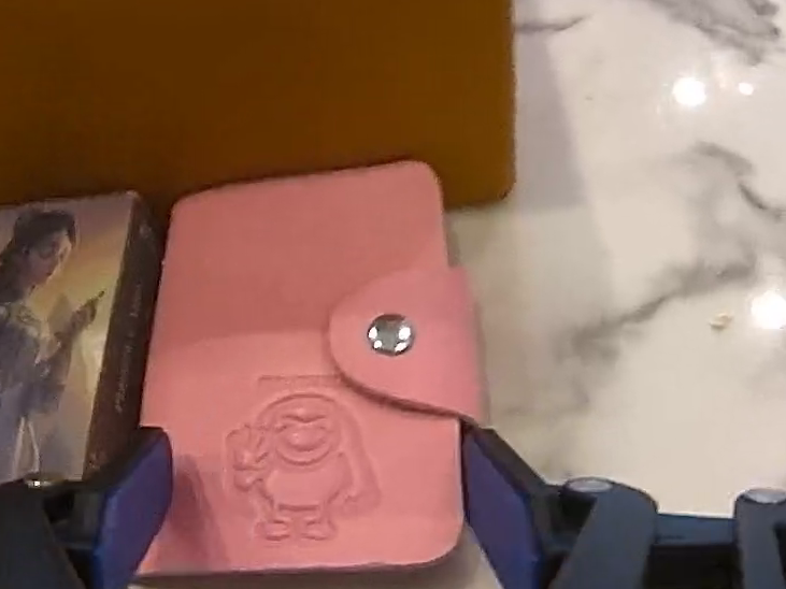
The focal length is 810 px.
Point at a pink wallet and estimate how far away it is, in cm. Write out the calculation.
Pixel: (312, 377)
Edges: (145, 375), (480, 363)
Apparent size = sqrt((480 - 145)^2 + (375 - 363)^2) = 335 px
Real size: about 7.6 cm
Distance from the camera = focal length * real size / apparent size = 810 * 7.6 / 335 = 18.4 cm
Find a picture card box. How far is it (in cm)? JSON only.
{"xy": [20, 336], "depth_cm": 19.1}
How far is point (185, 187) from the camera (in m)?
0.212
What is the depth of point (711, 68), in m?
0.232
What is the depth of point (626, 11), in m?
0.254
